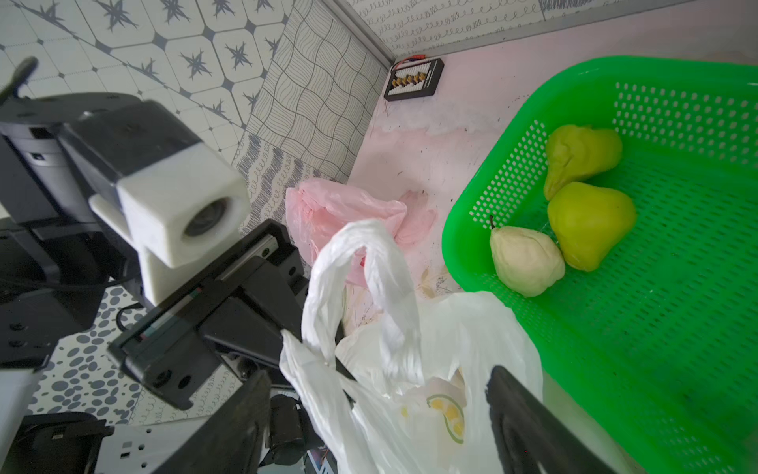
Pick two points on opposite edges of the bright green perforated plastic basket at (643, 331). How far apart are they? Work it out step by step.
Real size: about 31.3 cm
Edges: (600, 58), (600, 423)
Size in pixels = 423 - 58 = 365 px
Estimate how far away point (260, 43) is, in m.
0.55
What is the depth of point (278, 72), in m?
0.58
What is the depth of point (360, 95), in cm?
71.9
